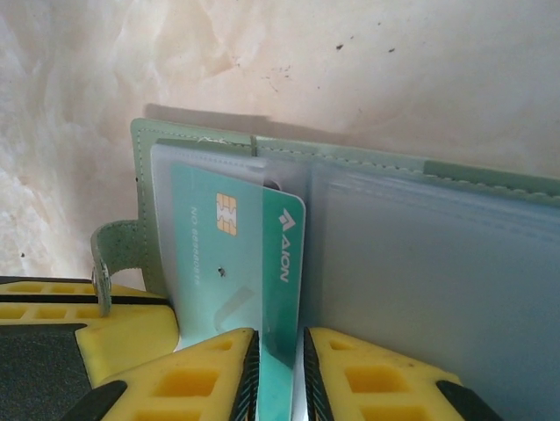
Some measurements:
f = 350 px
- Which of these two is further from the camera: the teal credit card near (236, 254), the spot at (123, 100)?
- The spot at (123, 100)
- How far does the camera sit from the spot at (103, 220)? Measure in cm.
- ~16.8 centimetres
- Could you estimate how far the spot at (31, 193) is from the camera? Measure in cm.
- ~22.6 centimetres
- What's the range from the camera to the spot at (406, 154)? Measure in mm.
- ~74 millimetres
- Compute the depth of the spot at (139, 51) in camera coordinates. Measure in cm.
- ~12.4 centimetres
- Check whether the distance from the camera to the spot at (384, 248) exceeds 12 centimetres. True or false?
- False
